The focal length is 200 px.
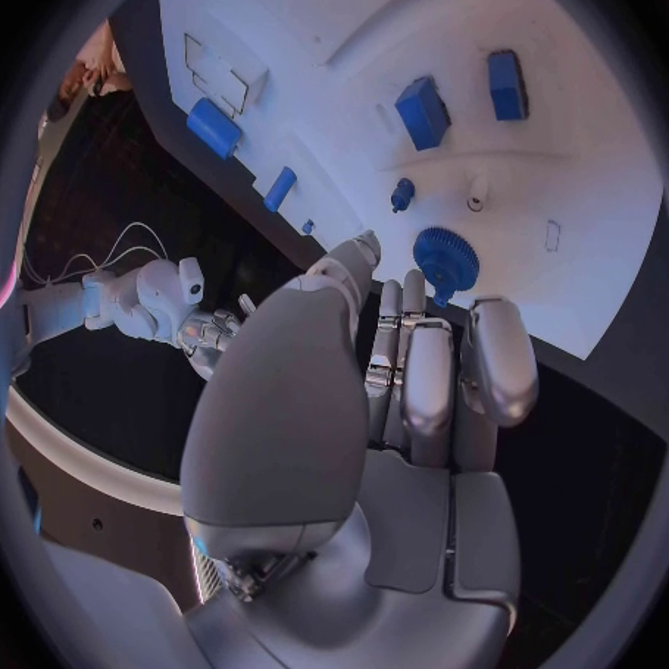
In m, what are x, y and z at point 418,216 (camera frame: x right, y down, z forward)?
(0.067, -0.076, 0.141)

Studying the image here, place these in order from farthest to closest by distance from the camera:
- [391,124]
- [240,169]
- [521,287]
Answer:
[240,169]
[521,287]
[391,124]

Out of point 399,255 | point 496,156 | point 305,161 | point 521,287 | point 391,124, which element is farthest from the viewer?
point 399,255

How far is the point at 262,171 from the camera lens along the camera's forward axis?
204mm

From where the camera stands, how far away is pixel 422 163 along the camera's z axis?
3.88 inches

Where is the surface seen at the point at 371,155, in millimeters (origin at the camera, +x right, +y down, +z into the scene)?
(24, -97, 112)

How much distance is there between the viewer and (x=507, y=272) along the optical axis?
11.5 centimetres

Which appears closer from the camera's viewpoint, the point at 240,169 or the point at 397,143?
the point at 397,143

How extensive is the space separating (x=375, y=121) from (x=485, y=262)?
116mm

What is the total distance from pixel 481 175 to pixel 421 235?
0.242ft

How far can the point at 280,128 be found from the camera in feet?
0.457

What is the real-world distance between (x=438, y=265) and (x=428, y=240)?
0.018 meters

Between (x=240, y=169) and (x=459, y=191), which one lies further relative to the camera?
(x=240, y=169)

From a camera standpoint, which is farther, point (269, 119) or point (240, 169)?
point (240, 169)

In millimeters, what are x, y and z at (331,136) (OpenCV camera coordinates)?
(-3, -119, 121)

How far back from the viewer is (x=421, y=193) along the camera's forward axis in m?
0.119

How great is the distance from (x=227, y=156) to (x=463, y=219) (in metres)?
0.245

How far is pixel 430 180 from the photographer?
0.343ft

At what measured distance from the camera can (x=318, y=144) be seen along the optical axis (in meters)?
0.136

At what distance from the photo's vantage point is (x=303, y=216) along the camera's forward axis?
24.4cm

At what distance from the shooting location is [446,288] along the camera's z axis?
161mm

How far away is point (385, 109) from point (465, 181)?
5.6cm

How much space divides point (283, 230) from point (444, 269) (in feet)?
1.368
